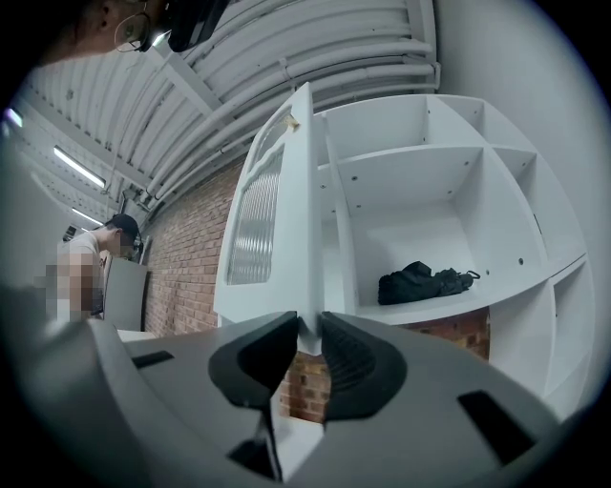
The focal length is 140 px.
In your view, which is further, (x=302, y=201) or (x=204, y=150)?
(x=204, y=150)

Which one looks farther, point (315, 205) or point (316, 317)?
point (315, 205)

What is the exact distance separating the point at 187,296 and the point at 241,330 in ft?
3.85

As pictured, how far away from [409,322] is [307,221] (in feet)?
0.66

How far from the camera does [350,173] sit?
12.77 inches

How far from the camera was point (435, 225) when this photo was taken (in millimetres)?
385

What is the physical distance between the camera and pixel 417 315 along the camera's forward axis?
0.17 metres

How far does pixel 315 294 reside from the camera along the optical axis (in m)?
0.12

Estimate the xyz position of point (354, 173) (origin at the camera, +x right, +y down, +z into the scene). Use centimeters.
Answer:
(11.2, -16.9, 32.4)

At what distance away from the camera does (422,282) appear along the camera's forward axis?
291 mm

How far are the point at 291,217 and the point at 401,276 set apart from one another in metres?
0.33

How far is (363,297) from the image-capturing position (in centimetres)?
40.5

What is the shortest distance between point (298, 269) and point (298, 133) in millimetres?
205

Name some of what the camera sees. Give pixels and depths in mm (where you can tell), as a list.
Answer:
- white cabinet door (256, 214)
- open cabinet (420, 163): 270 mm

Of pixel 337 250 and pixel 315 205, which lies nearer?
pixel 315 205

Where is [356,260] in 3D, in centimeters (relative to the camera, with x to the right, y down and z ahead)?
(15.5, 5.7, 45.2)

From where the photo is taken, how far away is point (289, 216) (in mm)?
149

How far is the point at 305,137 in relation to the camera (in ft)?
0.57
